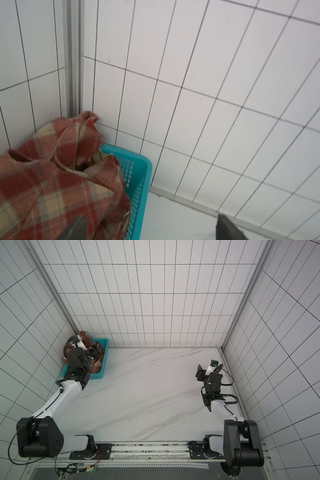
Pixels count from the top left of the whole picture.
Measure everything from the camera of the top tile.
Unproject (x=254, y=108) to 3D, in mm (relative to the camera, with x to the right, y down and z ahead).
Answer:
(196, -22, 379)

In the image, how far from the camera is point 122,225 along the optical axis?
331 millimetres

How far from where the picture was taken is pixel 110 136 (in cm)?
47.1

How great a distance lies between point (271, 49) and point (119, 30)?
0.290m

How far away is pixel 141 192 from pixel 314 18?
1.375 ft

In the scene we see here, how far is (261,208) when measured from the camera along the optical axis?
0.491m

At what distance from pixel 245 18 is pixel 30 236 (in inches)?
19.83

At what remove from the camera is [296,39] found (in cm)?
32.0

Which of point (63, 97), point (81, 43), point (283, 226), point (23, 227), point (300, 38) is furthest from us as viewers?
point (283, 226)

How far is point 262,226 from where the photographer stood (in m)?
0.516

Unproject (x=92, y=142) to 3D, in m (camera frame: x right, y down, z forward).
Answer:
(-0.167, 0.052, 0.403)

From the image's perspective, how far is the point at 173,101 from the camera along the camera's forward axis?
15.74 inches

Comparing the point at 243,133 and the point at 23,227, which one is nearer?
the point at 23,227

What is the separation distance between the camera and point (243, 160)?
0.435 m

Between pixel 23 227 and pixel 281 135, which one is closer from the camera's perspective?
pixel 23 227

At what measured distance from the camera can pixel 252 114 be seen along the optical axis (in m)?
0.385

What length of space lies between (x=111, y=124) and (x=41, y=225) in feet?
0.832

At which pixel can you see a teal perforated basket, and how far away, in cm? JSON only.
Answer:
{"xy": [140, 162], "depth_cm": 42.8}
